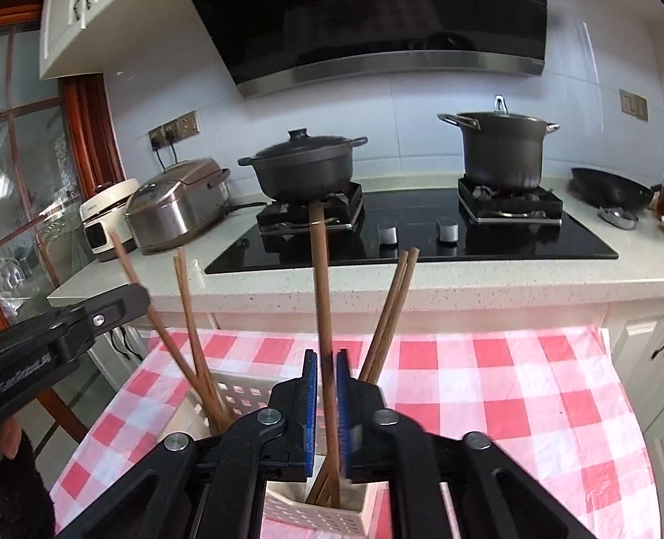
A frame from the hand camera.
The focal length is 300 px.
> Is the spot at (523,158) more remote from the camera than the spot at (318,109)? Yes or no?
no
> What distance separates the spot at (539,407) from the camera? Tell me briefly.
10.6 inches from the camera.
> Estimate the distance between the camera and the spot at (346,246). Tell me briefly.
20.9 inches or so.
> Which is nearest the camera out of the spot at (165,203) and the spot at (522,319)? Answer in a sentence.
The spot at (522,319) is closer.
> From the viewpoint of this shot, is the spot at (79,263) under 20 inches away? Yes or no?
no
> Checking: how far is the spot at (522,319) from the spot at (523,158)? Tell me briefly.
Looks like 12.7 inches.
